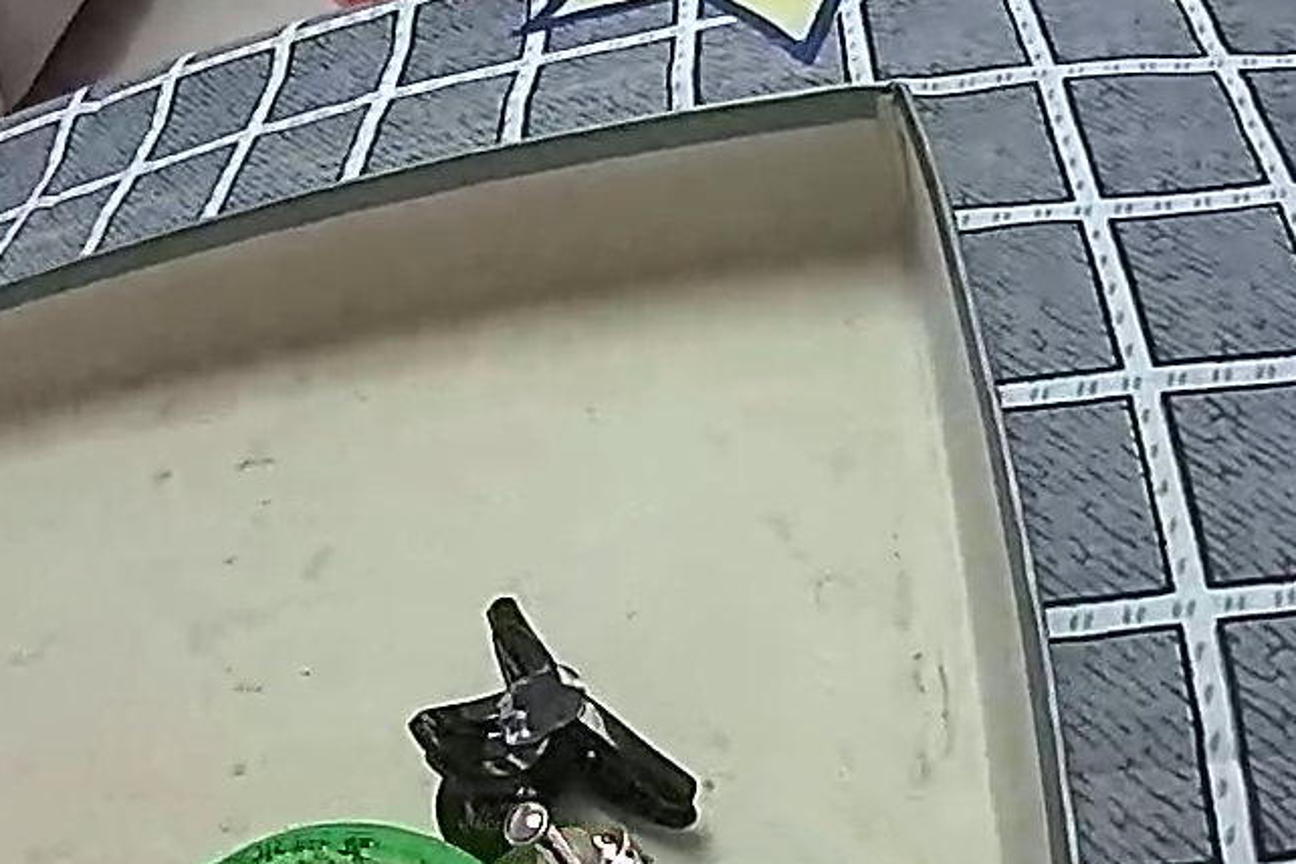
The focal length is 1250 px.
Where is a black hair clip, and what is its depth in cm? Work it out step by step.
Location: (511, 747)
Edge pixels: (460, 846), (601, 704)
Size in pixels = √((601 - 460)² + (846 - 704)²) = 200 px
Actual size ≈ 2.6 cm
Depth = focal length · actual size / size in pixels = 1250 · 2.6 / 200 = 16.2 cm
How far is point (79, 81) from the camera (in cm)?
150.6
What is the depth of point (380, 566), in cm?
20.4
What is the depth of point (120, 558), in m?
0.221
